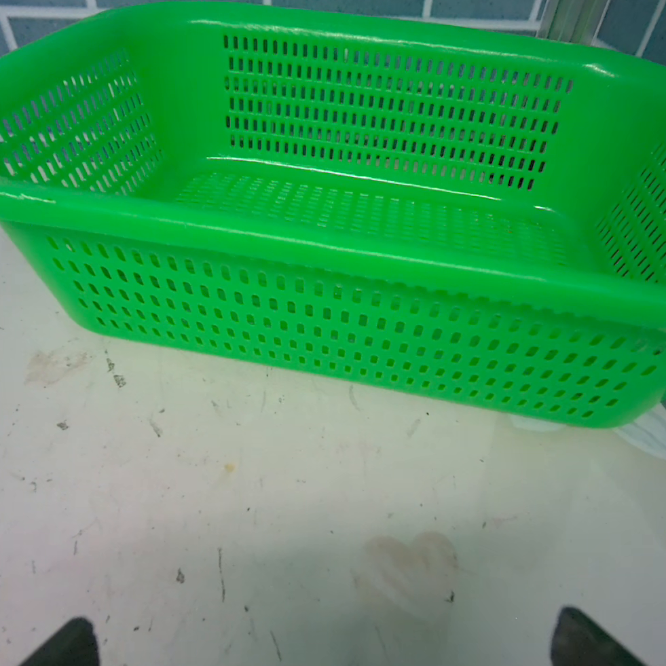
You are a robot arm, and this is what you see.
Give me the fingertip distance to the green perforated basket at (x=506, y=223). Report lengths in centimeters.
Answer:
About 31.6cm.
